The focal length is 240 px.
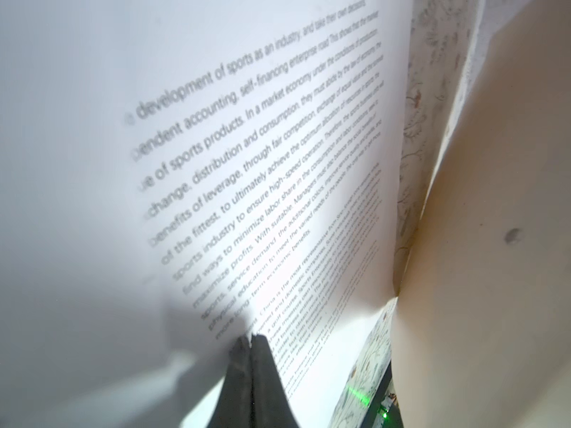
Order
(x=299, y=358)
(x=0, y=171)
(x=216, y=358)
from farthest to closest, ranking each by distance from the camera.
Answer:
(x=299, y=358), (x=216, y=358), (x=0, y=171)

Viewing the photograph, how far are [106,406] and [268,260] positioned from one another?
62 millimetres

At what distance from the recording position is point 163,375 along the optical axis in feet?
0.225

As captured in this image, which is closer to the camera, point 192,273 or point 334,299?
point 192,273

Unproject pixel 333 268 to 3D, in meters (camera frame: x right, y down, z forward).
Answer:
(0.026, 0.028, 0.138)

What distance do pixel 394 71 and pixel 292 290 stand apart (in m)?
0.120

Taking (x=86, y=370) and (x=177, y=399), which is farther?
(x=177, y=399)

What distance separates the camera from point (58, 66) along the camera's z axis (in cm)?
3.6

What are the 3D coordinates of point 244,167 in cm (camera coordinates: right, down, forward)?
(-1.3, -1.3, 7.1)

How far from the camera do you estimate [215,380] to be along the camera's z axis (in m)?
0.085

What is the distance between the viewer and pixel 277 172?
8.3cm

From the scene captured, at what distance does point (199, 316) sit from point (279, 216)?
4.2 centimetres

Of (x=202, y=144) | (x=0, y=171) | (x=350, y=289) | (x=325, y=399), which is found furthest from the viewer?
(x=325, y=399)

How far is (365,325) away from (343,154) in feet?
0.523

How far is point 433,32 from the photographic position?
0.558ft

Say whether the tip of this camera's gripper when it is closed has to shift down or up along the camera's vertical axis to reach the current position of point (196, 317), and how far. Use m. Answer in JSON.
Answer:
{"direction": "up", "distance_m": 0.019}

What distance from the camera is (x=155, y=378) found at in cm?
6.7

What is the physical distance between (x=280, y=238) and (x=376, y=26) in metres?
0.094

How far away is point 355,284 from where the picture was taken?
170 millimetres

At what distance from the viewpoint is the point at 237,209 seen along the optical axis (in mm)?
74

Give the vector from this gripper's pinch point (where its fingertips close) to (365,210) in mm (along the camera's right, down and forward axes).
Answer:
(60, -52, 57)

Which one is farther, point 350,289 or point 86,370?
point 350,289

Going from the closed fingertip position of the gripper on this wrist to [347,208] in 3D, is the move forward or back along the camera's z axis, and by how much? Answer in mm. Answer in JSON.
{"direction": "forward", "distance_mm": 37}

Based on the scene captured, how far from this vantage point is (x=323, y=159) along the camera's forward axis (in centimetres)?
10.3

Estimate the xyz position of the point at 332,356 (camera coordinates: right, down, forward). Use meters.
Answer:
(0.032, 0.096, 0.179)

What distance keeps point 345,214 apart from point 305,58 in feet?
0.245

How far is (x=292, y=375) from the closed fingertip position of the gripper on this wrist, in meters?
0.059
